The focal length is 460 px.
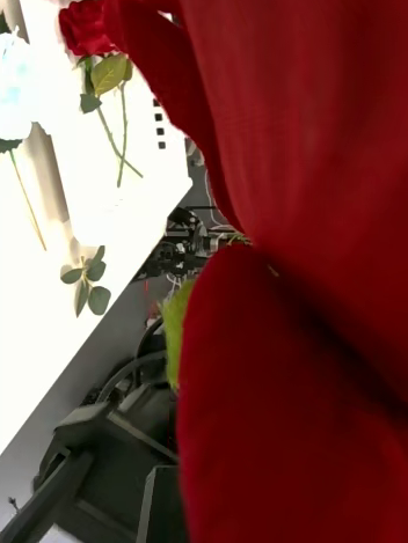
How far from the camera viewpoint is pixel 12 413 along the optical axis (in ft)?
1.846

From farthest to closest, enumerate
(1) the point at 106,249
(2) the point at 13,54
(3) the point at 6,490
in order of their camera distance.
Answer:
(3) the point at 6,490 > (1) the point at 106,249 > (2) the point at 13,54

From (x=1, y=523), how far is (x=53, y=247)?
4.929 feet

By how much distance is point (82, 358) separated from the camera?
2172mm

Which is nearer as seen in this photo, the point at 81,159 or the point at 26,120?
the point at 26,120

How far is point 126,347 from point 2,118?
2322 mm

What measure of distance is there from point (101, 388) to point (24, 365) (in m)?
1.871

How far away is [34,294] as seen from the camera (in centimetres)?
59.2

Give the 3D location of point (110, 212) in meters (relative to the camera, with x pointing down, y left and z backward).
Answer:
(-0.093, 0.146, -0.709)

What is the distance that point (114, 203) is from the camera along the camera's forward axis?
0.747 meters

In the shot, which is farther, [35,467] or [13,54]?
[35,467]

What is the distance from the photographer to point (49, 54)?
0.543m

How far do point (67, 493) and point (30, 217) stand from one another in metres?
0.424

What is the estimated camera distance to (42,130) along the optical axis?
1.925 ft

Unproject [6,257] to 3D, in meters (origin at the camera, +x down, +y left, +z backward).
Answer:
(-0.017, 0.233, -0.535)

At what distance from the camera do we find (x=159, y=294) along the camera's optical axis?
309.2cm

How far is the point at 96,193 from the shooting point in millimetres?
726
